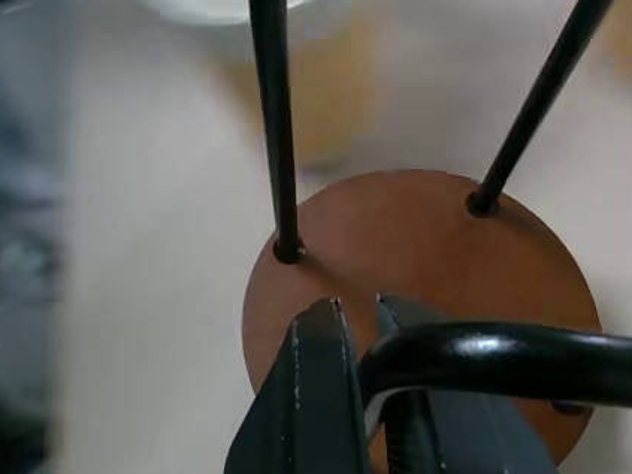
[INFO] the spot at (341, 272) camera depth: 0.13 m
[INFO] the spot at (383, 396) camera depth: 0.07 m
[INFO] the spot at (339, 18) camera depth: 0.18 m
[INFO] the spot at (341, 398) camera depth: 0.07 m
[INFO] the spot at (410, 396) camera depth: 0.07 m
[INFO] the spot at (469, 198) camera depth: 0.14 m
